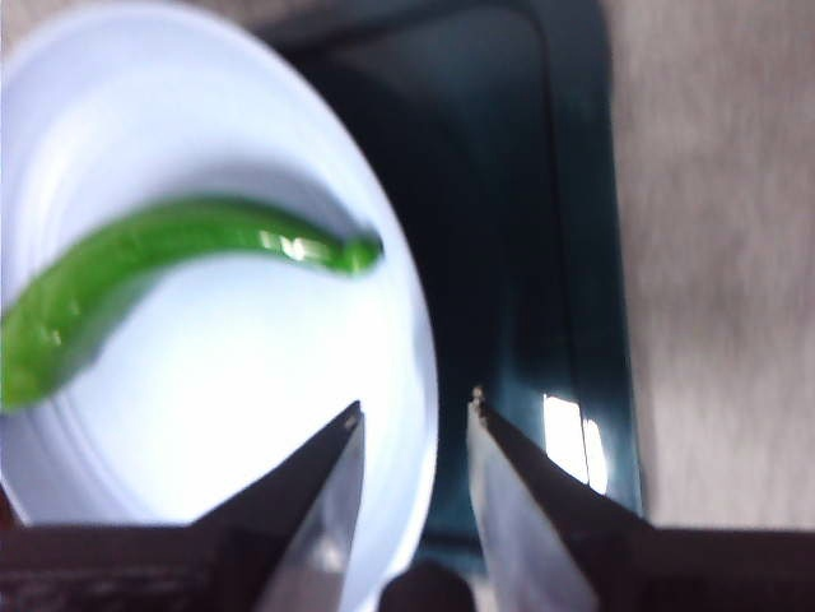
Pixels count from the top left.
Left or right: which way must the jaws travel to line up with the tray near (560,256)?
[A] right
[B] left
A
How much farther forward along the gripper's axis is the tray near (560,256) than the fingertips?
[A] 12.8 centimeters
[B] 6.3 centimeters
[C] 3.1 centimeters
C
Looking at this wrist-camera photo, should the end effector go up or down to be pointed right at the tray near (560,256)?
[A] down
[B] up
B
